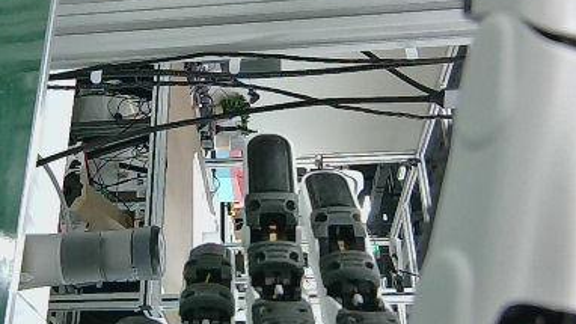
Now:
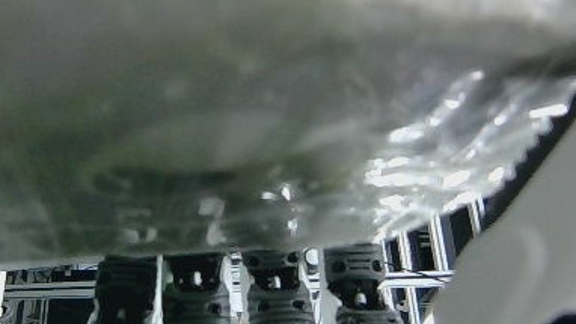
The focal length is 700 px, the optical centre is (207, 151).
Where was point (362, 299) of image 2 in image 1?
on the gripper
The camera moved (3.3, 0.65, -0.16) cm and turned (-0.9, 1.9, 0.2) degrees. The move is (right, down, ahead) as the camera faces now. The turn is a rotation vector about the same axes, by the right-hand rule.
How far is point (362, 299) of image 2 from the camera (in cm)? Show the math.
In image 1: it moves with the camera, so can't triangulate
Depth ~ 18.5 cm
